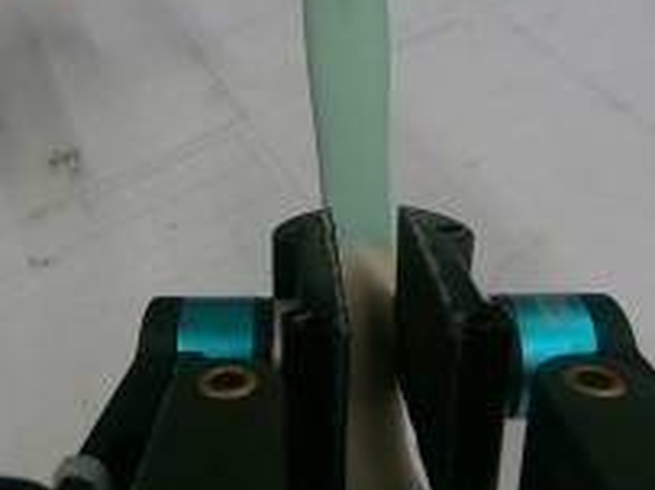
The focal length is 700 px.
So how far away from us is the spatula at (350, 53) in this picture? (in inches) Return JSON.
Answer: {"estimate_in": 5.5}
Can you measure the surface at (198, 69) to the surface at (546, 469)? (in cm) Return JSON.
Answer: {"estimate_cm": 30.1}
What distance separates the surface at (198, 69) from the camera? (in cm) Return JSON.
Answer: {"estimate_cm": 33.7}
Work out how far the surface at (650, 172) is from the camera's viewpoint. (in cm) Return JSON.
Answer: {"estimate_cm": 26.1}
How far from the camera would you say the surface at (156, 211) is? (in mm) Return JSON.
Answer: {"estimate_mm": 281}
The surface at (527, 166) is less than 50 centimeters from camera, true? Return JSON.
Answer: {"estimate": true}
